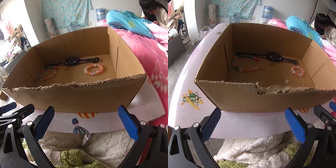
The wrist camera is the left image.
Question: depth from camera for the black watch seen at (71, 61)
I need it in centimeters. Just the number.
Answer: 26.8

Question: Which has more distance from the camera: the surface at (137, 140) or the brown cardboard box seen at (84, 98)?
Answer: brown cardboard box seen at (84, 98)

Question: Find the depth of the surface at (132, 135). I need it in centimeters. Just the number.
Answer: 5.6

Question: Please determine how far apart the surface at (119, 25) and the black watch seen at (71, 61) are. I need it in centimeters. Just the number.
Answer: 43.8

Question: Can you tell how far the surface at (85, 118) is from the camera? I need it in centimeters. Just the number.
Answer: 16.1

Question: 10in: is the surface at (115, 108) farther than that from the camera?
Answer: nope

